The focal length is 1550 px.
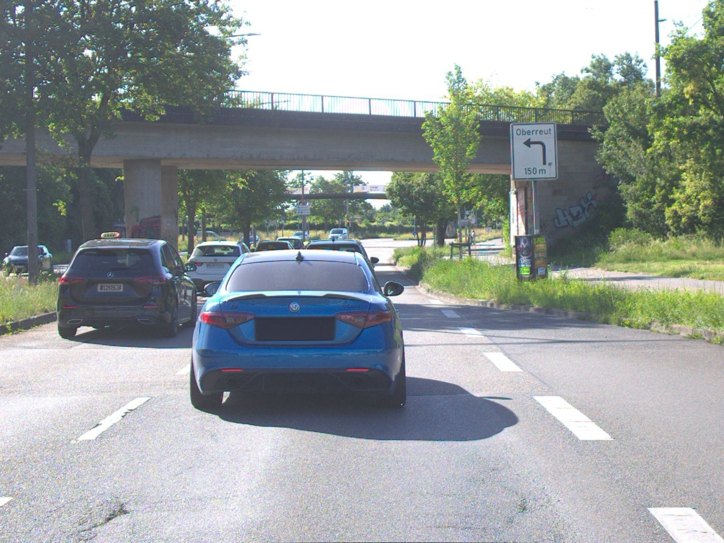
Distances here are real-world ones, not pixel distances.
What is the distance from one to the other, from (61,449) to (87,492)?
2.07 m

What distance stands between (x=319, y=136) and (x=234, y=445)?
4960 cm

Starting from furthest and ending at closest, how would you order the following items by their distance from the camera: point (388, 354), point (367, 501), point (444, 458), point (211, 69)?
point (211, 69) > point (388, 354) > point (444, 458) > point (367, 501)

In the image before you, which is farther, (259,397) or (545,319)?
(545,319)

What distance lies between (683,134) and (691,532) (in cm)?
5401

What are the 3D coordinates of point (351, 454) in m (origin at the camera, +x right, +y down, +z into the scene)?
(-0.08, 1.29, 11.01)

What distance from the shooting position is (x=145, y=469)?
10474mm

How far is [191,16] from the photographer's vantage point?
127 feet

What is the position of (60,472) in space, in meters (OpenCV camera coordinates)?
(-1.98, 1.31, 10.23)

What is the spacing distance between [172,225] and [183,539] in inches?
1987

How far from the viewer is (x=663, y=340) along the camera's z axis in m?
22.6

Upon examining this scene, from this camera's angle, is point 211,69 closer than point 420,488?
No

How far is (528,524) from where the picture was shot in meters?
8.51

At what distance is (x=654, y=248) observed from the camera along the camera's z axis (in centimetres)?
5690

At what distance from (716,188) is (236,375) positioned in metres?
48.4

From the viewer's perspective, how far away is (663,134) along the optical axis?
59437 mm

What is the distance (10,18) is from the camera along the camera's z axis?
38541 millimetres

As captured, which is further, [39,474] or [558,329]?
[558,329]

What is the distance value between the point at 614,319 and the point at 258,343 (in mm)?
15412

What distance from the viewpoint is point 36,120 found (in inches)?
1469

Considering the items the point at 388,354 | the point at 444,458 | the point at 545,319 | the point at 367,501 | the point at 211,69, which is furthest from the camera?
the point at 211,69

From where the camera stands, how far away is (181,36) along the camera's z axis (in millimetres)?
38668

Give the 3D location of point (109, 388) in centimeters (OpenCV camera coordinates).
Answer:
(-264, 121, 1624)
